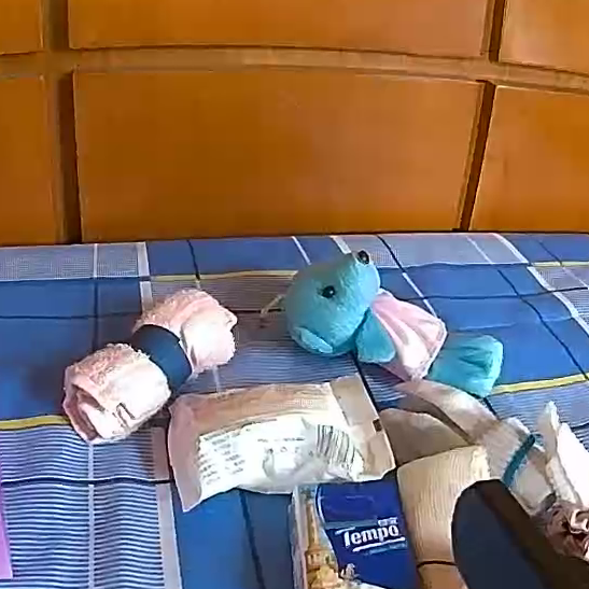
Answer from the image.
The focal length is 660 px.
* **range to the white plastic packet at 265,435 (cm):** 34.0
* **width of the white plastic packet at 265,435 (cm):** 6.1
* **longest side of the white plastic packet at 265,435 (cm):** 11.8
